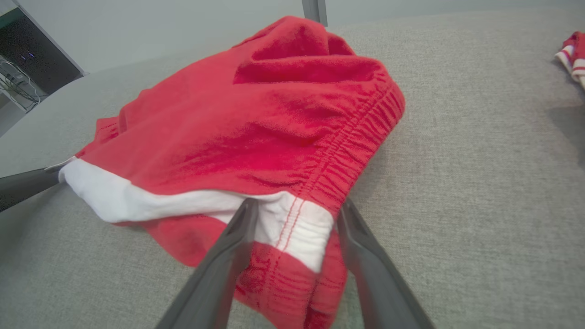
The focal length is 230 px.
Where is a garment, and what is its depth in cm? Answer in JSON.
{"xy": [265, 124], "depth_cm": 10.6}
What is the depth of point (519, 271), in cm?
9.9
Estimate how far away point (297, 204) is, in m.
0.10
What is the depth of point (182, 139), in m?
0.12
